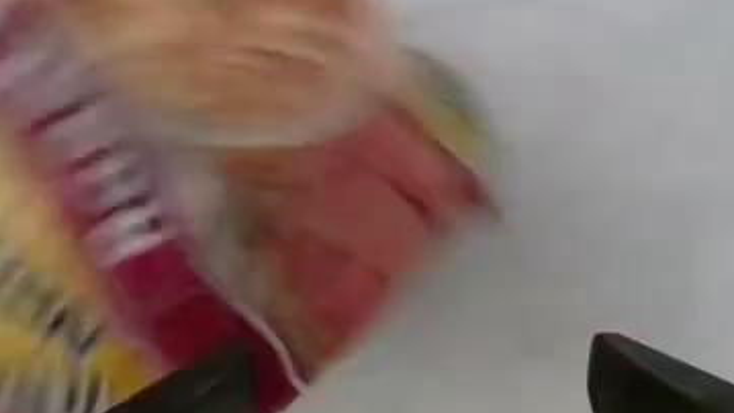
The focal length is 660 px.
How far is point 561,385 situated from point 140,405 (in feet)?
0.286

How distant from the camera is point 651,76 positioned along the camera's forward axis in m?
0.123

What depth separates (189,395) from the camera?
8.0cm

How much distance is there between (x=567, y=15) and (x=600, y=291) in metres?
0.052

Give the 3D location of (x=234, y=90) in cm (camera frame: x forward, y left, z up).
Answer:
(11.0, 2.2, 1.9)

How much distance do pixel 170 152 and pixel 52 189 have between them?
0.021m

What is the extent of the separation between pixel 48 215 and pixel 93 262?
0.011 metres

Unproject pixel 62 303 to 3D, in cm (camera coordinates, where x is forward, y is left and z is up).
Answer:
(11.1, 5.2, -1.7)

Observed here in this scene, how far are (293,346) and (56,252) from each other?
4.3 centimetres

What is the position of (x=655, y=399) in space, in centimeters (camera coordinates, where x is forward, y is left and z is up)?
(8.3, -3.7, -2.5)

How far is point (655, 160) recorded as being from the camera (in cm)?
12.5

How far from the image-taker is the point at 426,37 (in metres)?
0.122

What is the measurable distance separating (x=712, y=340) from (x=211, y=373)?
99 millimetres

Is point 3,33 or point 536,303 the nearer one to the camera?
point 3,33

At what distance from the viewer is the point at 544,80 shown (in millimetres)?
123

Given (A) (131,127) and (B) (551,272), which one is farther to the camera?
(B) (551,272)

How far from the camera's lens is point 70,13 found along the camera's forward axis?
107mm

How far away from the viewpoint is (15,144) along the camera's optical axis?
10.8 cm

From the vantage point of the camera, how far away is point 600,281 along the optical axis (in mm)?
129

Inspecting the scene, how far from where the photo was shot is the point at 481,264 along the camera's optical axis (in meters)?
0.129
